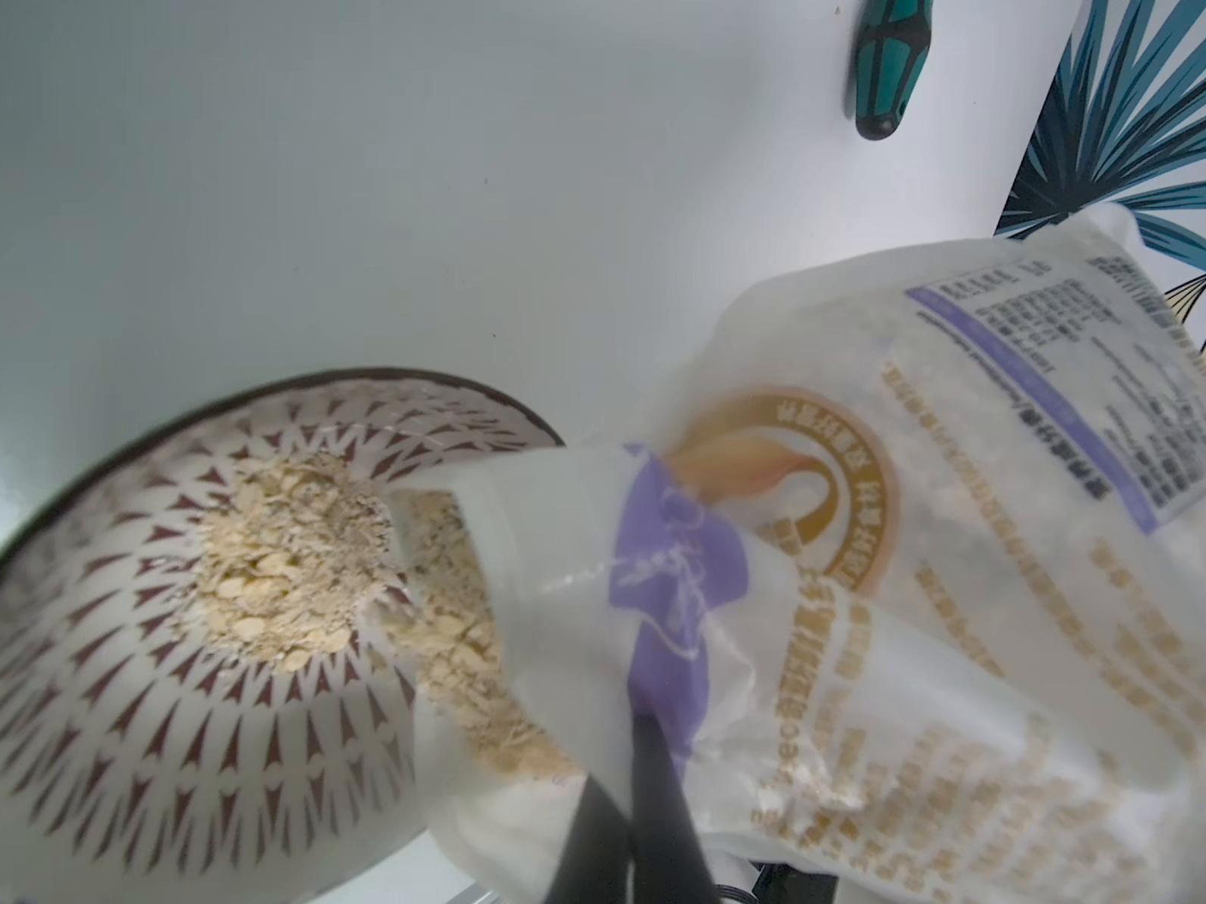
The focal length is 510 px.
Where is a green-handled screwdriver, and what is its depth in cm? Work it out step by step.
Pixel: (892, 45)
Edge pixels: (854, 66), (920, 71)
Apparent size = √((920 - 854)² + (71 - 66)²) = 66 px
Physical size ≈ 2.9 cm
Depth = focal length · physical size / apparent size = 510 · 2.9 / 66 = 22.4 cm
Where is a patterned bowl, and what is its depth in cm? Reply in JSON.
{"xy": [128, 767], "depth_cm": 9.9}
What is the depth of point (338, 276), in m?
0.125
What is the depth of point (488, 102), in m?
0.135
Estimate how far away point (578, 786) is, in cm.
9.3
